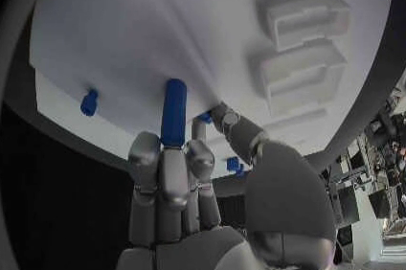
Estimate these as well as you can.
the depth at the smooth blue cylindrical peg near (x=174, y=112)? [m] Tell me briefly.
It's about 0.078 m away.

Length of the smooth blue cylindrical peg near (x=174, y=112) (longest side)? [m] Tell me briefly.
Maybe 0.043 m.

